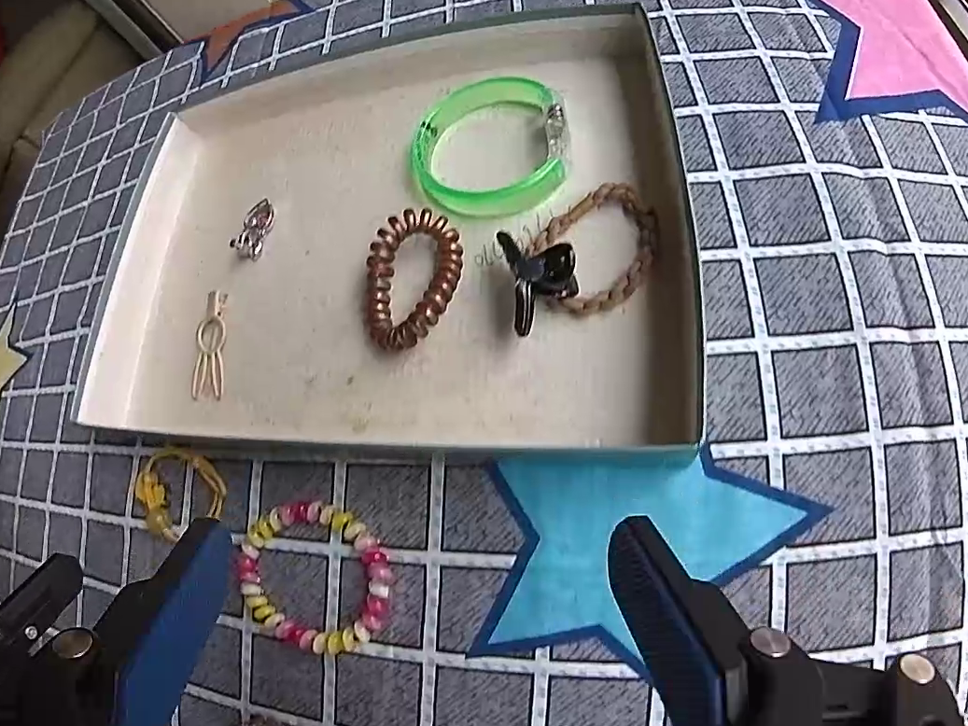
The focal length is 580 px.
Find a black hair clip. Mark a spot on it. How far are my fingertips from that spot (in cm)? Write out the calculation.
Where the fingertips would meet: at (423, 534), depth ≈ 12.9 cm
Black hair clip: at (551, 272), depth ≈ 20.3 cm
Forward = object depth - fingertip depth = 20.3 - 12.9 = 7.4 cm
Right of the fingertips ≈ 4.7 cm
Down from the fingertips ≈ -7.4 cm
Total distance = √(forward² + right² + down²) = √(7.4² + 4.7² + (-7.4)²) = 11.5 cm
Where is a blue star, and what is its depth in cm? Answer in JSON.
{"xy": [722, 523], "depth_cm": 17.7}
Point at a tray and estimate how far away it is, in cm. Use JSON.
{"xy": [317, 141], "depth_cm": 30.0}
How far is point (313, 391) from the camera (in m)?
0.250
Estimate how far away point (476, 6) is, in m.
0.297
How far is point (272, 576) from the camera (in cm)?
23.4
